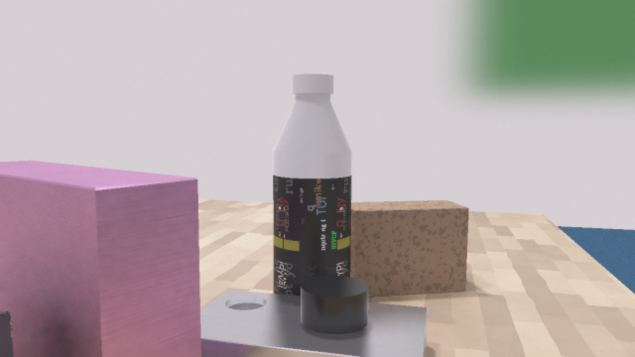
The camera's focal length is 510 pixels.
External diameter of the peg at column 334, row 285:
4.0 cm
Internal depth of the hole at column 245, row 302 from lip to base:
0.5 cm
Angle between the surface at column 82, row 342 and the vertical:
0°
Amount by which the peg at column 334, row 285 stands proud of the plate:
2.2 cm
